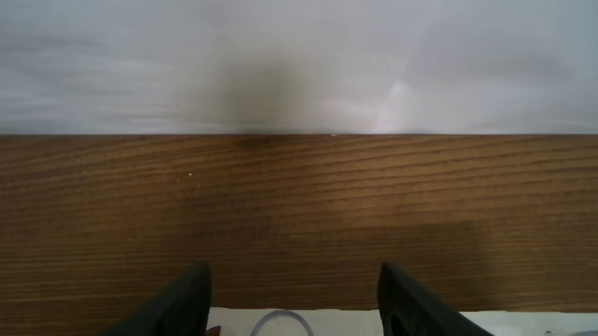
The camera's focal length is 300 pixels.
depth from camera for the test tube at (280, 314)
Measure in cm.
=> 19.0 cm.
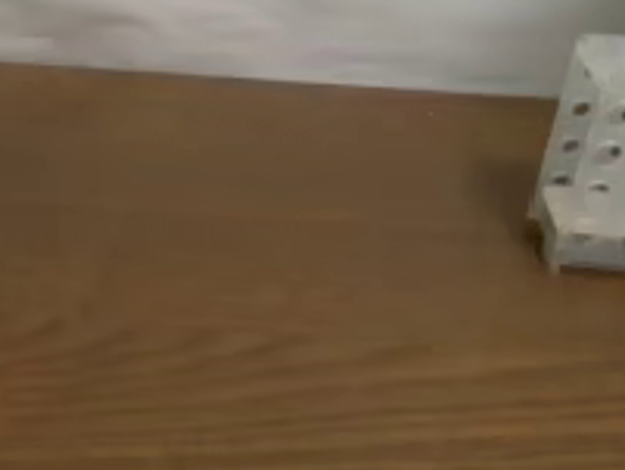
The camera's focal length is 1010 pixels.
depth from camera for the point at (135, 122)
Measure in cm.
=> 56.6 cm.
